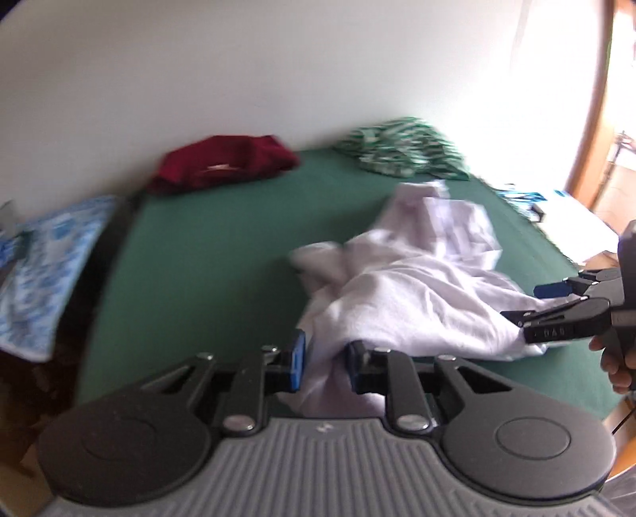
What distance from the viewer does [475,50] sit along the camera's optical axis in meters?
0.61

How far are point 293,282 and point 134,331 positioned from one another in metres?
0.20

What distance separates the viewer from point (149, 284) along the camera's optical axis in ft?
1.12

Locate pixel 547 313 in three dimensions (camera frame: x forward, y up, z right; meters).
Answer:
(0.213, -0.044, 0.201)

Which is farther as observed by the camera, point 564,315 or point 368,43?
point 368,43

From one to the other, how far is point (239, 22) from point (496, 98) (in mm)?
784

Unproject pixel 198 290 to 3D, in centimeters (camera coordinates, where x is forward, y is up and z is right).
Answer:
(33.8, -3.0, -15.6)

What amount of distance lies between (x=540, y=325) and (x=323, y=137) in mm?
678

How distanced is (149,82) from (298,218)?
51.4 centimetres

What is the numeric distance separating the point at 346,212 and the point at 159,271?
29.8 centimetres

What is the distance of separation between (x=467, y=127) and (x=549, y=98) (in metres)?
0.45

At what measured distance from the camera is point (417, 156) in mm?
615

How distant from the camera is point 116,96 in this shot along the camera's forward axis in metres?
0.49

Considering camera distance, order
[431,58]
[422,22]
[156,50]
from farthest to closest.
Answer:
[431,58], [422,22], [156,50]

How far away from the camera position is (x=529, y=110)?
0.78 metres

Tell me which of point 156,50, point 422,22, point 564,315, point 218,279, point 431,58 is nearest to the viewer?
point 564,315

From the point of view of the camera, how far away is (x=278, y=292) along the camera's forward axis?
0.34 metres

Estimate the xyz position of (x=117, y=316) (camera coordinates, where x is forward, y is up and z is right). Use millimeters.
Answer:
(296, -63, -259)

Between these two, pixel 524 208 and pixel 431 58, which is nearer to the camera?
pixel 431 58

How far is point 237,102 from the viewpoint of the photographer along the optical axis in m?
0.61

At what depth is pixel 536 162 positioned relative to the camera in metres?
0.94

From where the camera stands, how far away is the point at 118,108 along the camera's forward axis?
51.3 centimetres

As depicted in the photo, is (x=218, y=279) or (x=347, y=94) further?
(x=347, y=94)
